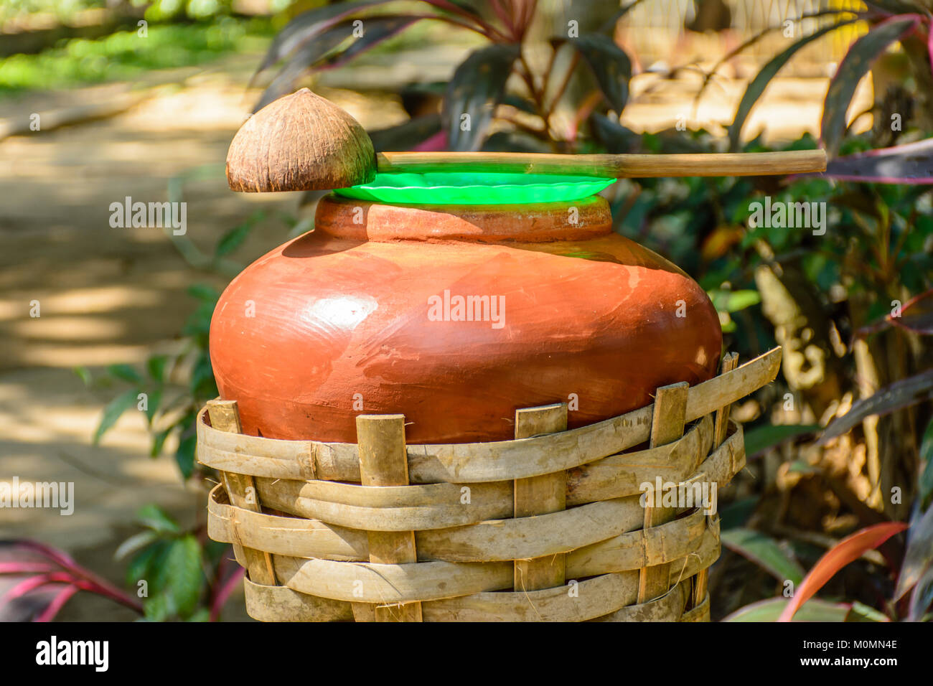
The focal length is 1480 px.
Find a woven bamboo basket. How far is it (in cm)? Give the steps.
Position in the image: (482, 516)
Endpoints: (212, 534), (730, 478)
Apparent span = √((730 − 212)² + (534 − 478)²) = 521 px
Actual span ≈ 32.5 cm
Distance from the camera = focal length × actual span / apparent span = 1480 × 32.5 / 521 = 92.3 cm
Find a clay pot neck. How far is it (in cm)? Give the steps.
Position in the image: (463, 219)
Endpoints: (314, 219), (611, 222)
Apparent span = √((611 − 314)² + (222 − 219)²) = 297 px
Actual span ≈ 19.2 cm
Distance from the camera = focal length × actual span / apparent span = 1480 × 19.2 / 297 = 95.7 cm
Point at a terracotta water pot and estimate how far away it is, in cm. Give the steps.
Position in the image: (431, 341)
Endpoints: (211, 333), (715, 311)
Apparent span = √((715 − 211)² + (333 − 311)²) = 504 px
Actual span ≈ 31.5 cm
Distance from the camera = focal length × actual span / apparent span = 1480 × 31.5 / 504 = 92.5 cm
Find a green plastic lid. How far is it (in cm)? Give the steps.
Position in the image: (474, 189)
Endpoints: (334, 191), (614, 180)
Apparent span = √((614 − 334)² + (191 − 180)²) = 280 px
Actual span ≈ 18.4 cm
Distance from the camera = focal length × actual span / apparent span = 1480 × 18.4 / 280 = 97.3 cm
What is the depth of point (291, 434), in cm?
93.1
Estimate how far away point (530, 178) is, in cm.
98.6
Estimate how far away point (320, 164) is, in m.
0.923
